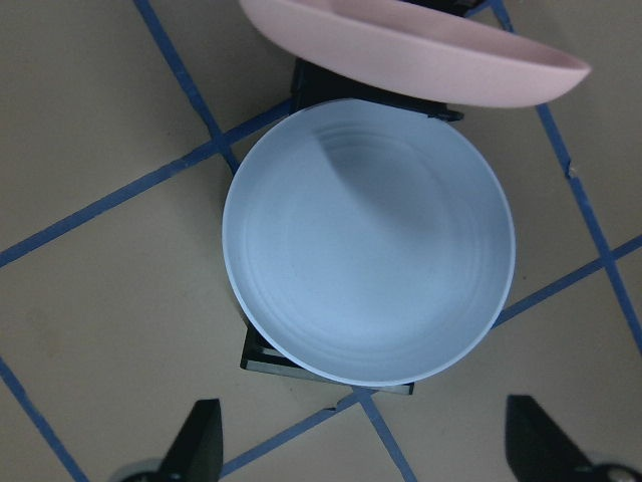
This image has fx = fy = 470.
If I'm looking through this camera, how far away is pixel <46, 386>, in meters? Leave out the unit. 0.365
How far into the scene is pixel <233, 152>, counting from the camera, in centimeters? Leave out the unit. 35.6
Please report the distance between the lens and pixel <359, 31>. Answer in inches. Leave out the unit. 6.9
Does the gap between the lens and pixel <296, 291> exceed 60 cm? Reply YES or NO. NO
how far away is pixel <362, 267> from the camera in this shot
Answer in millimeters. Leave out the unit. 358
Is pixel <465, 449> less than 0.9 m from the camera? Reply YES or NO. YES
